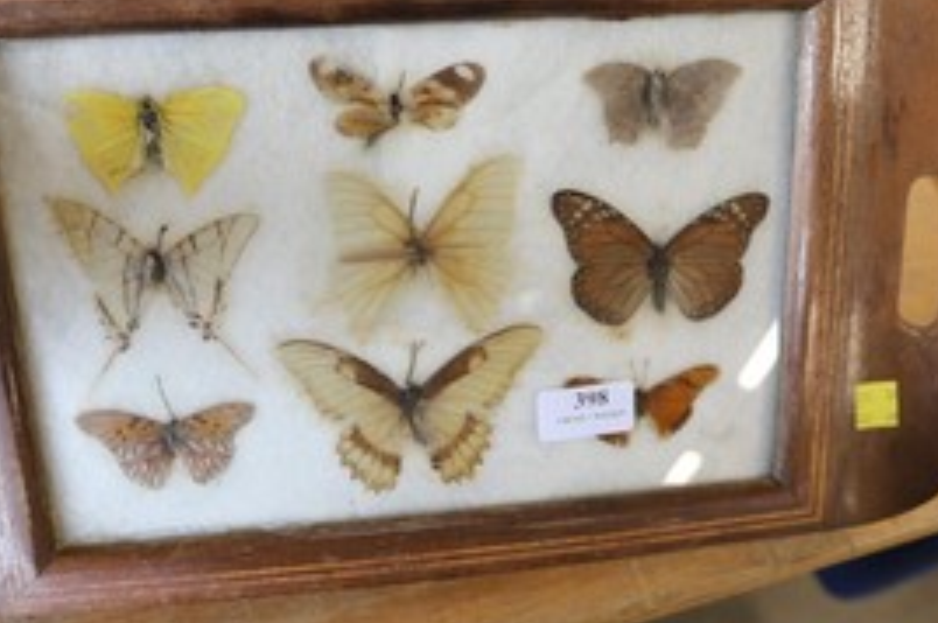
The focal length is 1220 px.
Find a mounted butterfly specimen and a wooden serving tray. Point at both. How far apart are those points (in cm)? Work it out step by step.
Mounted butterfly specimen: at (411, 404), depth: about 43.6 cm
Wooden serving tray: at (372, 257), depth: about 42.9 cm
Offset in the image plane: about 5.4 cm
Depth offset = 43.6 - 42.9 = 0.7 cm
Distance = sqrt(offset in the image plane^2 + depth offset^2) = sqrt(5.4^2 + 0.7^2) = 5.4 cm
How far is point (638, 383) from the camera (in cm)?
44.5
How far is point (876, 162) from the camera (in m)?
0.433
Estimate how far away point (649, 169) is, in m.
0.436
